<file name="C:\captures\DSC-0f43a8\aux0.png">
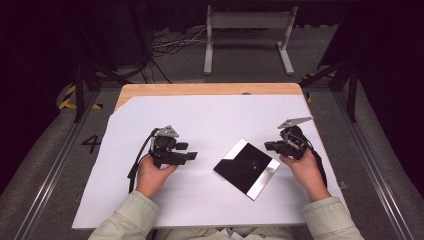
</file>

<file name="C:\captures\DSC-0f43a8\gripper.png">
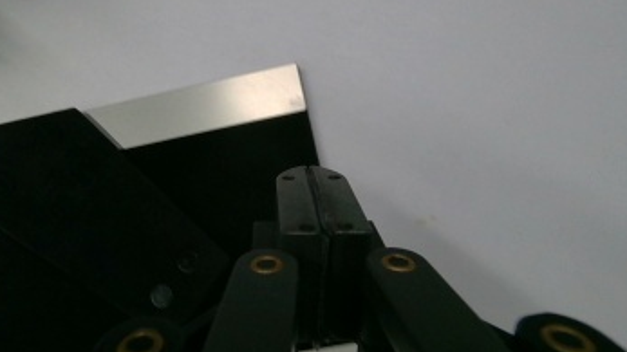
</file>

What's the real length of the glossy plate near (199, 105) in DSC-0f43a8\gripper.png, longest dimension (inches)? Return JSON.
{"estimate_in": 4.0}
